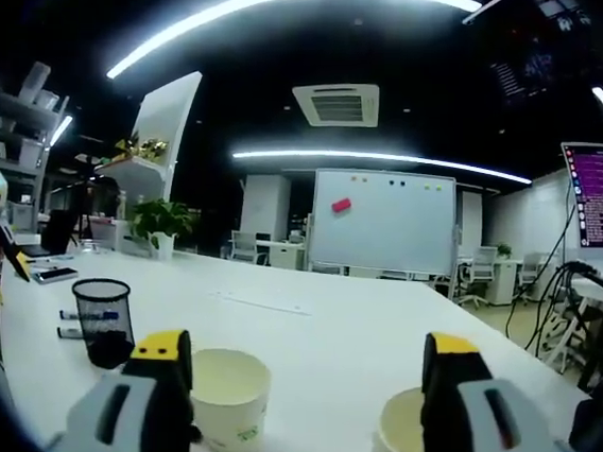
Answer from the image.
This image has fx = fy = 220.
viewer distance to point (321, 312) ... 52.6 centimetres.
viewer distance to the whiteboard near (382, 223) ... 125.5 centimetres.
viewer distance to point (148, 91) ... 221.9 centimetres.
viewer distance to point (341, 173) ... 135.6 centimetres.
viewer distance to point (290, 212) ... 653.9 centimetres.
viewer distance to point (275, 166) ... 565.2 centimetres.
